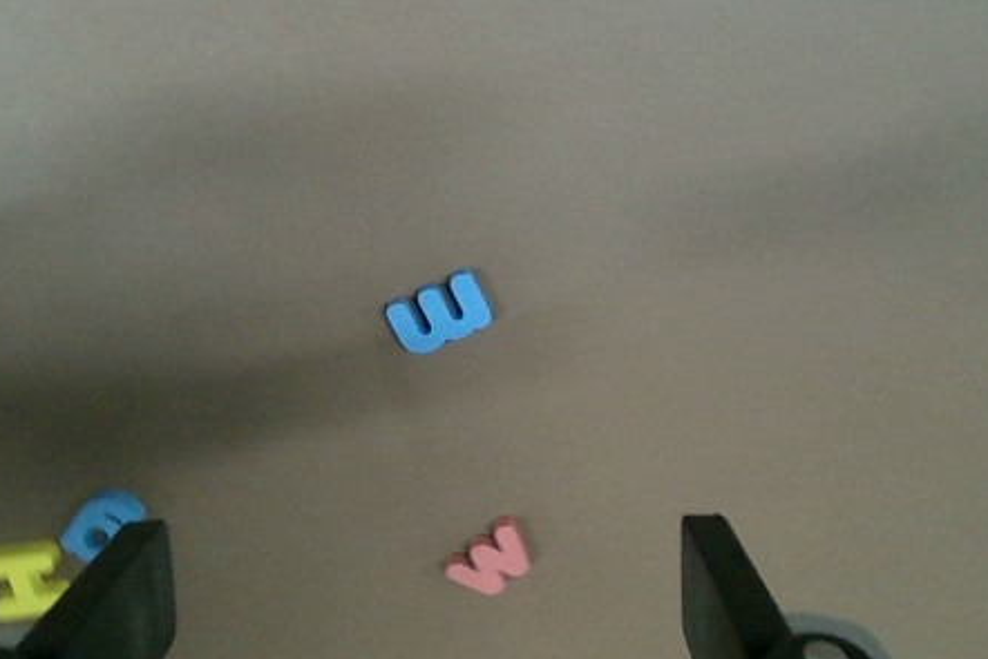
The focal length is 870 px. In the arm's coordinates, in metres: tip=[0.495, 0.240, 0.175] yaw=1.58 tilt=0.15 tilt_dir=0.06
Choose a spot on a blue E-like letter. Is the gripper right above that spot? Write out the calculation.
Blue E-like letter: pixel (439, 316)
Spot straight below the gripper: (449, 247)
Gap right in the image ≈ -0.004 m
Gap up in the image ≈ -0.025 m
Image right, in the arm's axes = (cos(yaw), sin(yaw)) = (cos(1.58), sin(1.58)) = (-0.009, 1.000)
Image up, in the arm's axes = (-sin(yaw), cos(yaw)) = (-1.000, -0.009)
Move = gap right · image right + gap up · image up = -0.004 · (-0.009, 1.000) + (-0.025) · (-1.000, -0.009) = (0.025, -0.004) m
Target = tip + move = (0.495, 0.240) + (0.025, -0.004) = (0.520, 0.236) m
Distance to move = √(0.025² + (-0.004)²) = 0.025 m
Lined up (within 0.02 m)? 0.025 ≥ 0.02, so no
